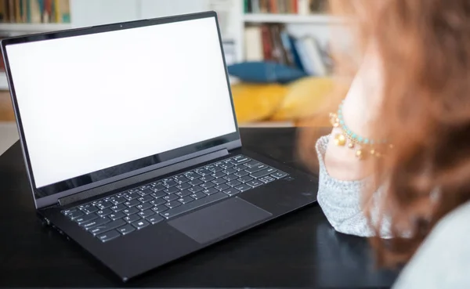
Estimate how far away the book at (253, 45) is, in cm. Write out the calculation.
Endpoints: (252, 26), (254, 61)
Actual size ≈ 19.4 cm
Size in the image = √((254 - 252)² + (61 - 26)²) = 35 px
Focal length ≈ 530 px
Depth = focal length · actual size / size in the image = 530 · 19.4 / 35 = 293.8 cm
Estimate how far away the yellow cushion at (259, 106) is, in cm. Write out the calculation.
Endpoints: (231, 91), (286, 91)
Actual size ≈ 25.2 cm
Size in the image = 286 - 231 = 55 px
Depth = focal length · actual size / size in the image = 530 · 25.2 / 55 = 242.8 cm
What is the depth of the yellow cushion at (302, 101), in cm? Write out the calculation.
Endpoints: (272, 119), (331, 78)
Actual size ≈ 32.4 cm
Size in the image = √((331 - 272)² + (119 - 78)²) = 72 px
Depth = focal length · actual size / size in the image = 530 · 32.4 / 72 = 238.5 cm
